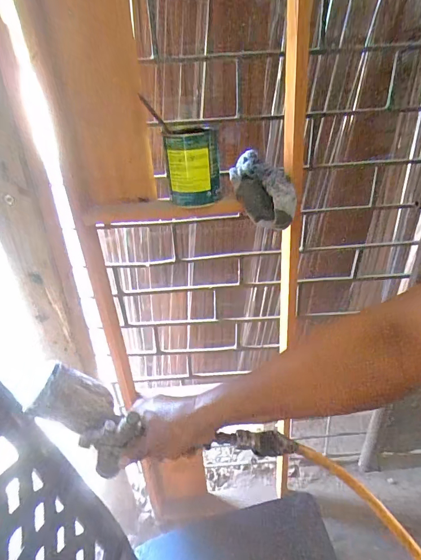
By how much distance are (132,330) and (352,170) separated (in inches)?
27.49

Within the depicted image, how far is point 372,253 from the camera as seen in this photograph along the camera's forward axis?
0.927 meters

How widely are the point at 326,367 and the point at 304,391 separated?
38 mm

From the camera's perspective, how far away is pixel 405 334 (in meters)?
0.387

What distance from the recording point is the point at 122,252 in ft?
3.691

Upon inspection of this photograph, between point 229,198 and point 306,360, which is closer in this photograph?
point 306,360

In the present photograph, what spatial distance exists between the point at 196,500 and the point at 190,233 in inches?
37.81

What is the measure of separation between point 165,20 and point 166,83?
161mm

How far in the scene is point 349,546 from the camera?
1167mm

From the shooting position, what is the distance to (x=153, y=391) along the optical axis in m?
1.103

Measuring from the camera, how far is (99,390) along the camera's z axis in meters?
0.546

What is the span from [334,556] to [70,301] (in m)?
1.061

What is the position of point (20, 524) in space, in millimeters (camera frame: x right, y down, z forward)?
(-279, 360, 549)

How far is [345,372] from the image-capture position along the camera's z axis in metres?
0.418

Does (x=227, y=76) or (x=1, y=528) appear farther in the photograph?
(x=227, y=76)

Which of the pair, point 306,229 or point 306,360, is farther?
point 306,229

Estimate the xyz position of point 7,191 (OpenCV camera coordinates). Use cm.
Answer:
(-35.4, -15.5, 65.3)

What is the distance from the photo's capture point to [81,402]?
51.6cm

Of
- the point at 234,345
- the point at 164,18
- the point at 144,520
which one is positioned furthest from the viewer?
the point at 144,520

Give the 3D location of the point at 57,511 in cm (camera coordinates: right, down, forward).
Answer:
(-25.8, 39.1, 63.2)

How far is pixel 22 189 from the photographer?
26.10 inches

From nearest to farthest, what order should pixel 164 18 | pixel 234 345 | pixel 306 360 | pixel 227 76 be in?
pixel 306 360
pixel 164 18
pixel 227 76
pixel 234 345

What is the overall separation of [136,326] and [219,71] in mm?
660
